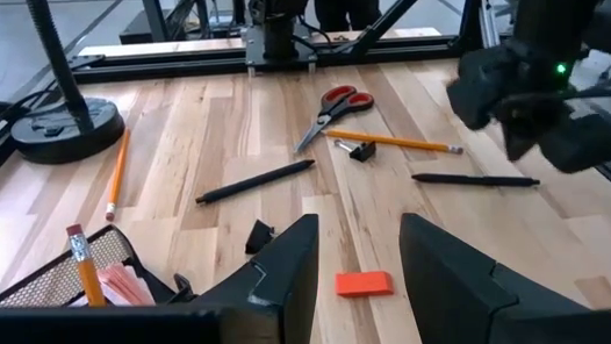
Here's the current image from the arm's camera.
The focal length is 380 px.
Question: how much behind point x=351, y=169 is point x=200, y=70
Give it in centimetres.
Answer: Roughly 22.9 centimetres.

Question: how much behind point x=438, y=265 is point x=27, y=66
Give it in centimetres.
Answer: Roughly 284.6 centimetres.

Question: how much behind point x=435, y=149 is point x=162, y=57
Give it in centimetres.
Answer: Roughly 22.3 centimetres.

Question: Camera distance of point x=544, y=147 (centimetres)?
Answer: Roughly 33.3 centimetres.

